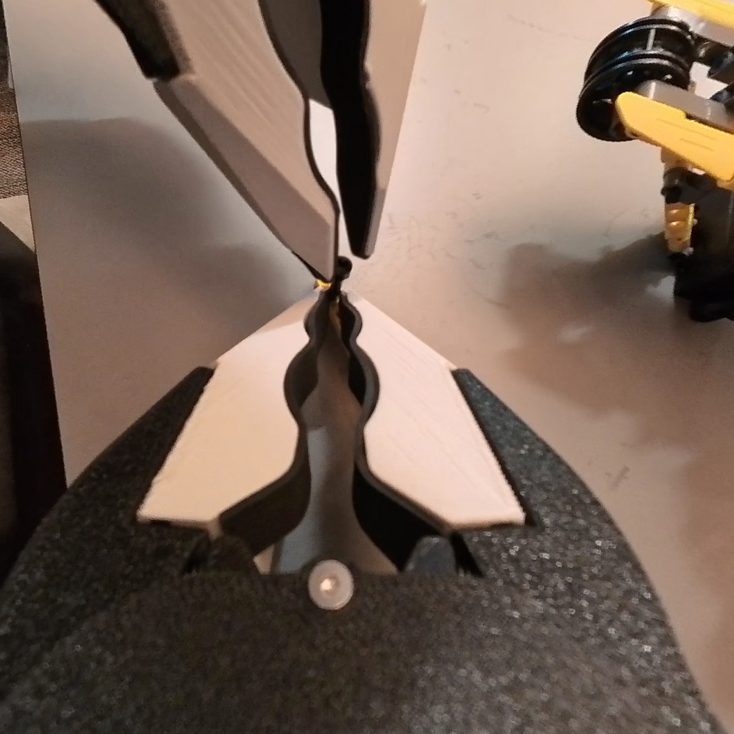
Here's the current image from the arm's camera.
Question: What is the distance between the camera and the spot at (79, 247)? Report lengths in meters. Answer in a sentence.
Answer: The camera sees the spot at (79, 247) at a depth of 0.144 meters.

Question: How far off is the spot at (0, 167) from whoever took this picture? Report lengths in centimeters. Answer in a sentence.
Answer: In camera coordinates, the spot at (0, 167) has a depth of 83.6 centimeters.

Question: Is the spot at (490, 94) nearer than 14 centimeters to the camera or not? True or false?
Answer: false

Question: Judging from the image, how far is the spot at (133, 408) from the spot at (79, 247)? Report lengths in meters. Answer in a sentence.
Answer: From the spot at (133, 408) to the spot at (79, 247) it is 0.069 meters.

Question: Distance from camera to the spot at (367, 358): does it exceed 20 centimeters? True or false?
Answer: false

